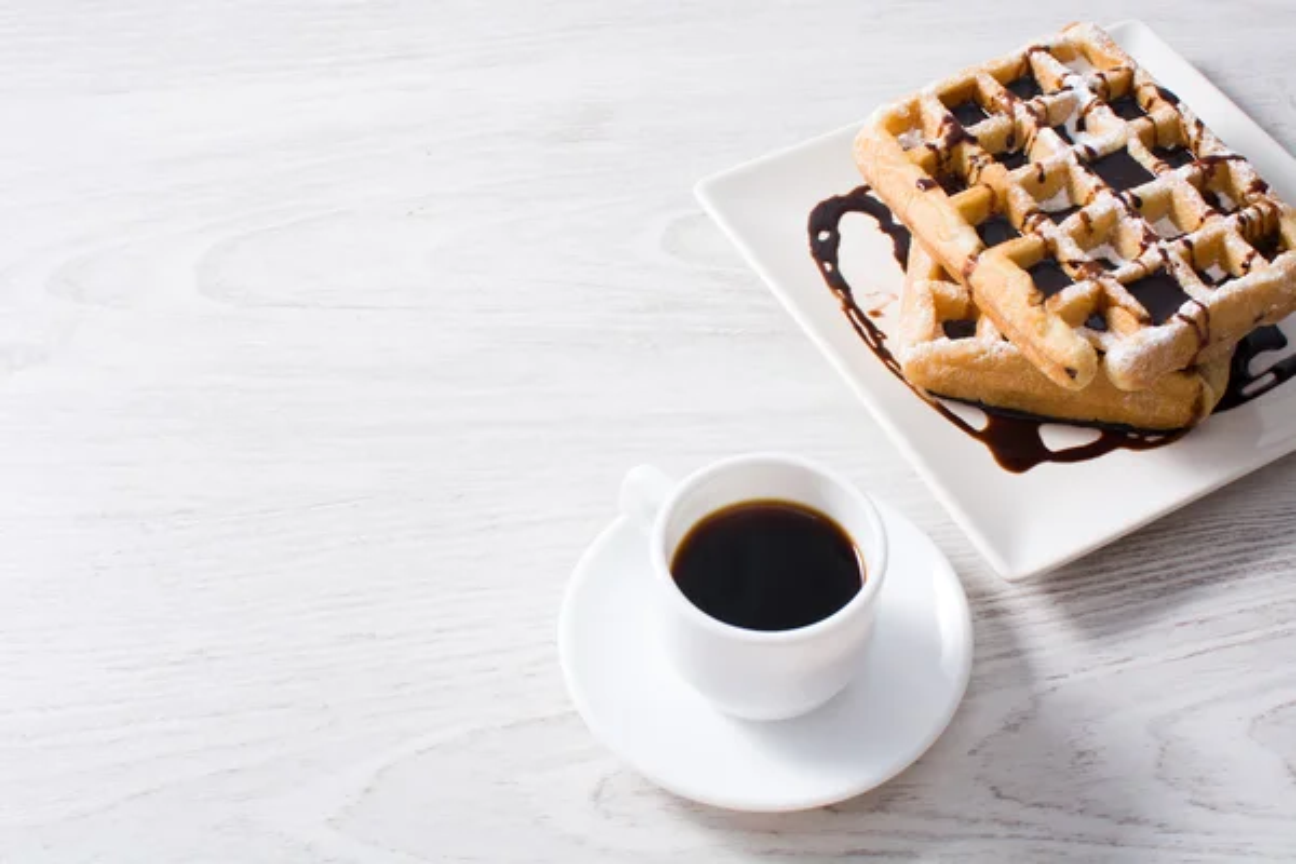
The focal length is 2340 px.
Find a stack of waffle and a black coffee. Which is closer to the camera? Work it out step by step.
Stack of waffle: pixel (1076, 236), depth ≈ 76.8 cm
Black coffee: pixel (767, 567), depth ≈ 66.9 cm
Comparison: 66.9 < 76.8
Answer: black coffee
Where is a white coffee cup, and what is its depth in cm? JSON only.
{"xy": [737, 649], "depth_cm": 64.5}
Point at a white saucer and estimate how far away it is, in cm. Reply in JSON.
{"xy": [778, 748], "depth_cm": 67.8}
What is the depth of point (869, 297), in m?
0.81
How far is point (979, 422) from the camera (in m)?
0.77
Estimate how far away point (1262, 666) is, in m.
0.72
